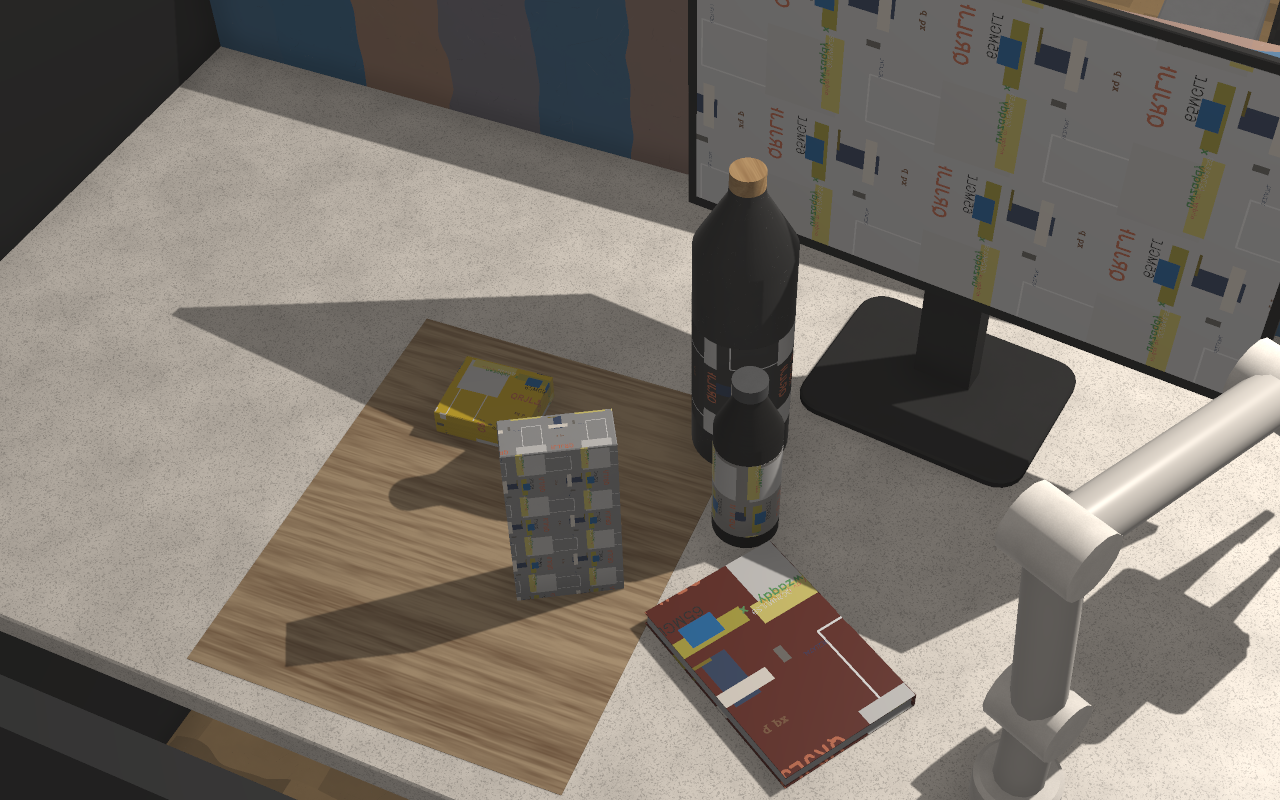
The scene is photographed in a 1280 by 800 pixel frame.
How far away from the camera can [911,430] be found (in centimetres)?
155.7

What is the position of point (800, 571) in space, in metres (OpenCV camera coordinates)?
(0.137, 0.146, 1.465)

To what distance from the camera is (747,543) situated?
4.849 ft

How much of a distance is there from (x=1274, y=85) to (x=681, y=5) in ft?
2.09

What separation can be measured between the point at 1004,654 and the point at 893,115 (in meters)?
0.45

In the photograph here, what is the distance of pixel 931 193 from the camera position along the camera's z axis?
144.3 centimetres

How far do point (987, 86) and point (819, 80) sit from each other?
15.1 cm

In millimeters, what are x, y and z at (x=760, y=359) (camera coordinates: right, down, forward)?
(101, -34, 1438)

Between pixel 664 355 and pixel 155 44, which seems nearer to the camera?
pixel 664 355

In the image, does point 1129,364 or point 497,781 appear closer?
point 497,781

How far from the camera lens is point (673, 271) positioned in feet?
5.65

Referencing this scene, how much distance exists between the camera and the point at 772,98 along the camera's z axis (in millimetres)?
1468

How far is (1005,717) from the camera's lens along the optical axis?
121.3cm

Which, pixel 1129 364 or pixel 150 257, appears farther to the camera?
pixel 150 257

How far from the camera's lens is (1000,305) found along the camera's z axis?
1.48 meters

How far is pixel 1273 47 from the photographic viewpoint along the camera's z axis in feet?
4.77

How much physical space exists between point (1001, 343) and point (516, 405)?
463 mm
